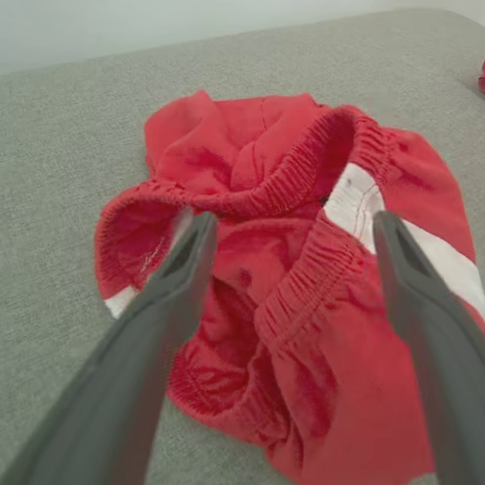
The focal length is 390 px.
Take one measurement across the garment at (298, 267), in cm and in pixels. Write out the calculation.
Actual span ≈ 13.4 cm
Edge pixels: (228, 433), (363, 114)
Apparent span = √((363 − 228)² + (433 − 114)²) = 346 px
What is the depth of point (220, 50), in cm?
37.4
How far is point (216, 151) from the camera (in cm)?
18.8
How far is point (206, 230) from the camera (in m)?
0.10
